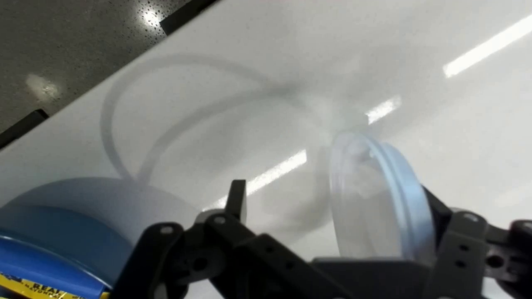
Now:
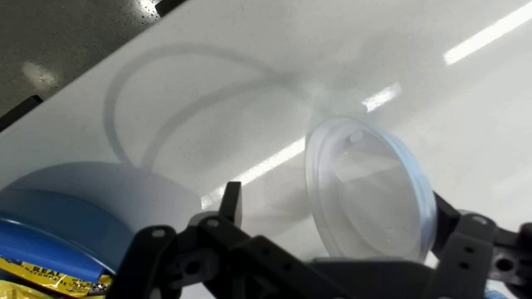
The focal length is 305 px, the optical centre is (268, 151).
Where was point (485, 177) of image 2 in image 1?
[489, 188]
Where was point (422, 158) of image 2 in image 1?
[425, 169]
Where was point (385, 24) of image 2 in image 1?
[385, 37]
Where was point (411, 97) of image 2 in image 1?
[412, 109]
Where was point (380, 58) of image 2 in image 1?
[380, 70]
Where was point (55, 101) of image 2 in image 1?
[60, 117]
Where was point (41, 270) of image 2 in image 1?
[41, 288]
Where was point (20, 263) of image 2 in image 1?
[20, 280]
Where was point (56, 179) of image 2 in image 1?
[57, 194]
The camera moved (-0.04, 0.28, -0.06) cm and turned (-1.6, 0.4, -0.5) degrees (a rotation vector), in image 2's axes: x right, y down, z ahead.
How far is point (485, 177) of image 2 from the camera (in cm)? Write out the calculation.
Same point in image 1: (489, 188)
Lens distortion: small
Without the rotation = (489, 188) rotated by (1.6, -0.4, 0.5) degrees = (485, 181)
Shift in y = 181 - 177 = 4 px, too small to triangulate
Estimated depth: about 21.4 cm
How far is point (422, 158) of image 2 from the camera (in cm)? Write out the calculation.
Same point in image 1: (425, 169)
Lens distortion: small
Without the rotation = (425, 169) rotated by (1.6, -0.4, 0.5) degrees = (422, 162)
Shift in y = 162 - 158 = 4 px, too small to triangulate
Estimated depth: about 20.5 cm
